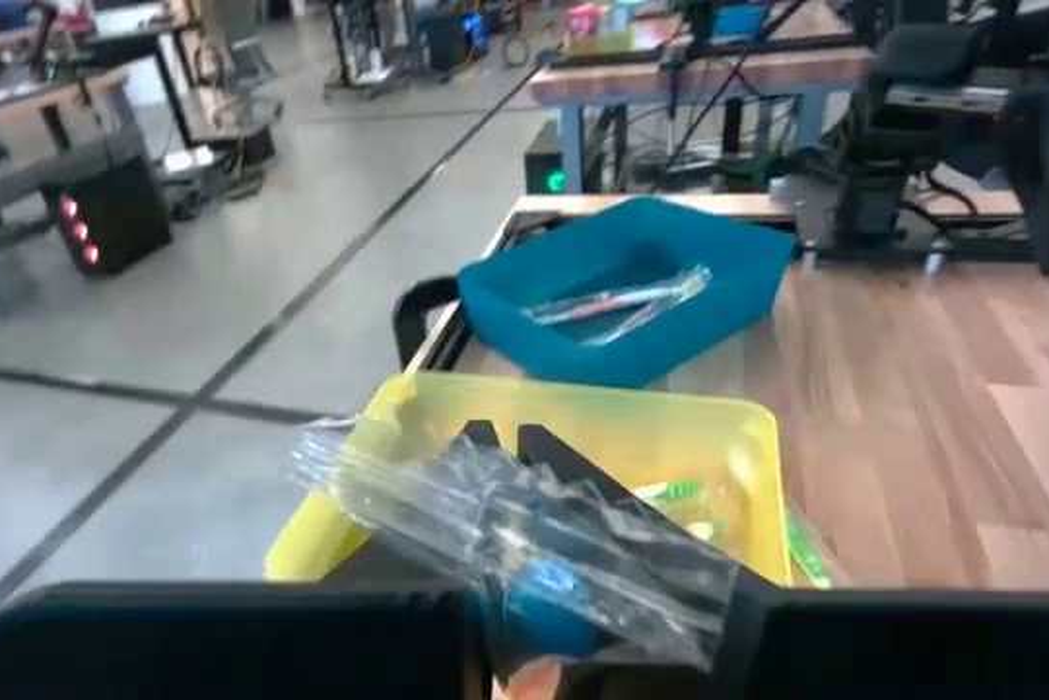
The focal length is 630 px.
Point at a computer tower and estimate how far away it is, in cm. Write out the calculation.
Pixel: (109, 210)
Endpoints: (64, 239), (161, 197)
Span in pixels = sqrt((161 - 64)**2 + (239 - 197)**2) = 106 px
Actual span ~ 51.6 cm
Distance = focal length * actual span / span in pixels = 630 * 51.6 / 106 = 306.7 cm
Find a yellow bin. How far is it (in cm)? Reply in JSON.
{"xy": [663, 438], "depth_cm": 41.3}
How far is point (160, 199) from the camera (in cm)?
332.3
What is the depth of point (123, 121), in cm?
344.5
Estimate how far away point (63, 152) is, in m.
3.10
